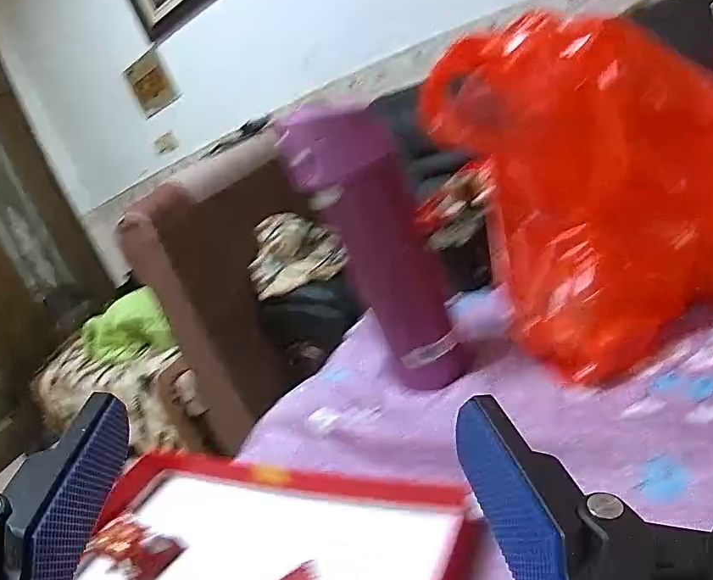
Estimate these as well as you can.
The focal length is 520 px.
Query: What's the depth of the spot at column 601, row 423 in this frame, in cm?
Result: Maybe 28.2 cm.
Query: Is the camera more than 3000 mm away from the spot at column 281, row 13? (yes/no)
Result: no
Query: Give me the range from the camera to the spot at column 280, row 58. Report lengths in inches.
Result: Estimated at 76.7 in.
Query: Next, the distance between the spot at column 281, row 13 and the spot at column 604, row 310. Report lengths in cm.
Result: Roughly 192.8 cm.
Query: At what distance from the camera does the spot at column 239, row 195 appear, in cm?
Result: Depth: 145.3 cm.
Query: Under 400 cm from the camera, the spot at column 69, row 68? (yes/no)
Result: yes
